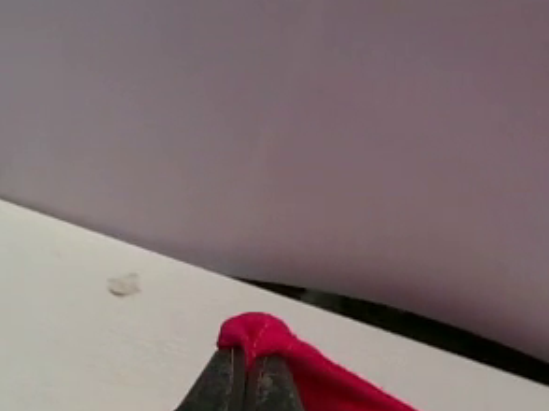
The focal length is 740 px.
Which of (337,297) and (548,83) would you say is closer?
(548,83)

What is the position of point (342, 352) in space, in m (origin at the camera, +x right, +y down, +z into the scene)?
(0.067, 0.143, 0.706)

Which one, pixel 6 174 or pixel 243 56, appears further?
pixel 6 174

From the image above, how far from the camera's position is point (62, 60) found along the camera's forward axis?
599mm

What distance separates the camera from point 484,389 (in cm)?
73.5

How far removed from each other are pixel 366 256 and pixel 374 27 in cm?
25.1

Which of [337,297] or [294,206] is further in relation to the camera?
[337,297]

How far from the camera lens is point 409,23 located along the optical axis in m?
0.559

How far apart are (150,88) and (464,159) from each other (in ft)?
0.890

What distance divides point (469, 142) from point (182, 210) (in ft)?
0.888

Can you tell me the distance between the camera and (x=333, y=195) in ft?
2.240

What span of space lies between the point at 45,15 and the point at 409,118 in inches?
11.67

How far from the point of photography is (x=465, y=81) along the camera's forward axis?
0.585 meters

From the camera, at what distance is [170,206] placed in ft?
2.302

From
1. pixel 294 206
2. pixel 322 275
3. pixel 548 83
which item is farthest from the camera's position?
pixel 322 275

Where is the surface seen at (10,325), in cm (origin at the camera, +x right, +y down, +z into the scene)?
(-22.1, 10.1, 60.6)

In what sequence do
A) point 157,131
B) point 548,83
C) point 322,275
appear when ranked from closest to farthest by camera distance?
point 548,83, point 157,131, point 322,275

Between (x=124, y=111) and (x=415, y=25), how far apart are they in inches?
9.74

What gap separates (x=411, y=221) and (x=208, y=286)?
0.669 ft

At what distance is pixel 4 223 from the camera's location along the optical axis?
67.7 centimetres

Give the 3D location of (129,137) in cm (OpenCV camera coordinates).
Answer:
(-12.6, -5.8, 64.8)

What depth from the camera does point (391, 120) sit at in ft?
2.030

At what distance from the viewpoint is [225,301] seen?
70.1cm
